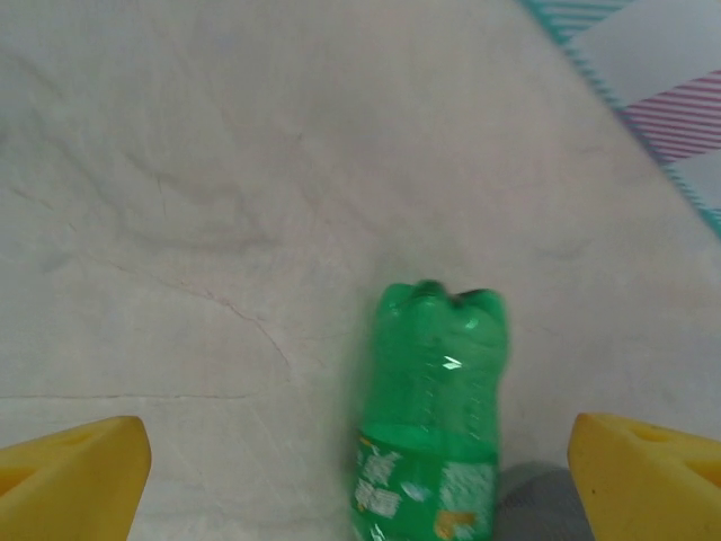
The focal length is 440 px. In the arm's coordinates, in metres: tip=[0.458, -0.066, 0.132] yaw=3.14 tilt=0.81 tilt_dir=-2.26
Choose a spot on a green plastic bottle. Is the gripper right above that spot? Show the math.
Green plastic bottle: pixel (426, 472)
Going straight down, the gripper lands at: (213, 389)
Offset right in the image ≈ 0.065 m
Offset up in the image ≈ -0.031 m
Image right, in the arm's axes = (cos(yaw), sin(yaw)) = (cos(3.14), sin(3.14)) = (-1.000, 0.002)
Image up, in the arm's axes = (-sin(yaw), cos(yaw)) = (-0.002, -1.000)
Move = offset right · image right + offset up · image up = 0.065 · (-1.000, 0.002) + (-0.031) · (-0.002, -1.000) = (-0.065, 0.031) m
New position = tip + move = (0.458, -0.066) + (-0.065, 0.031) = (0.393, -0.035) m
Length of the move = √((-0.065)² + 0.031²) = 0.072 m
Lined up (within 0.02 m)? 0.072 ≥ 0.02, so no
